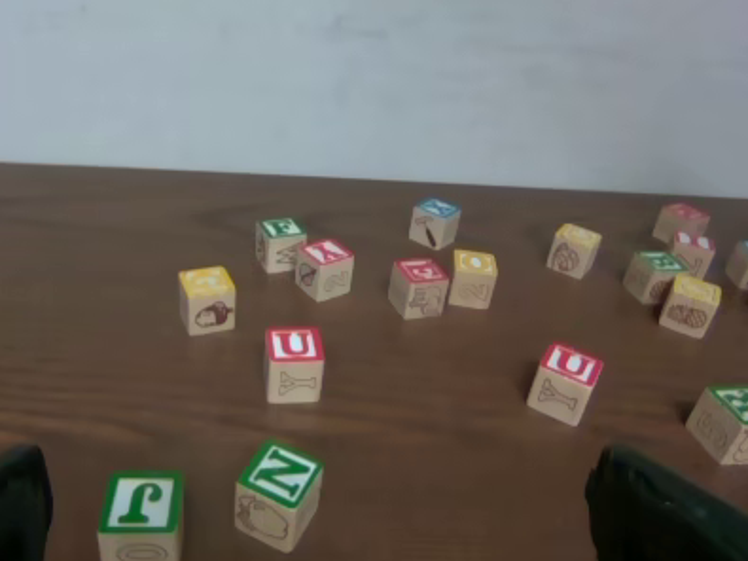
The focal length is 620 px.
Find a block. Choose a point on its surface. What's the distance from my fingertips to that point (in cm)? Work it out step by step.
Where the fingertips would meet: pixel (308, 480), depth ≈ 9.5 cm
Block: pixel (279, 486), depth ≈ 26.0 cm
Forward = object depth - fingertip depth = 26.0 - 9.5 = 16.5 cm
Right of the fingertips ≈ -1.4 cm
Down from the fingertips ≈ 6.1 cm
Straight-line distance = sqrt(forward^2 + right^2 + down^2) = sqrt(16.5^2 + (-1.4)^2 + 6.1^2) = 17.6 cm
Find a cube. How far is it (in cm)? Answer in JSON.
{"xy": [737, 429], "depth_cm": 31.9}
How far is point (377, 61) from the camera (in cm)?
57.5
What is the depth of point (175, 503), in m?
0.25
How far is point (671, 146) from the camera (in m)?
0.65
